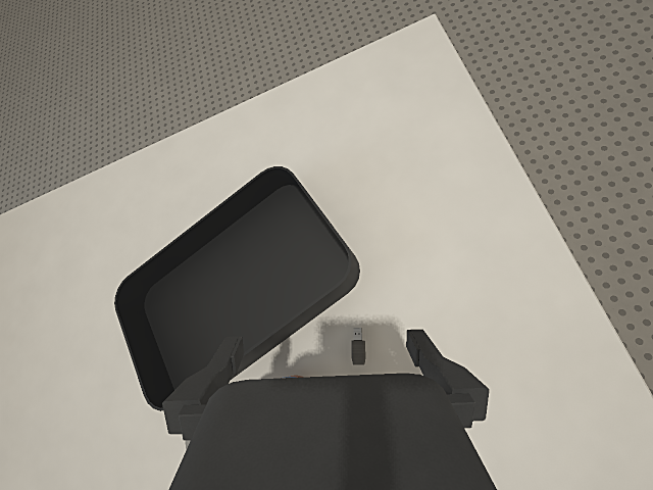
Looking through the camera, the tray seen at (233, 283) is about 38.2 cm away.
Looking through the camera, the spot at pixel (70, 32) is about 190.2 cm away.
Looking through the camera, the plug seen at (358, 347) is about 31.4 cm away.
Looking through the camera, the spot at pixel (24, 53) is about 198.3 cm away.
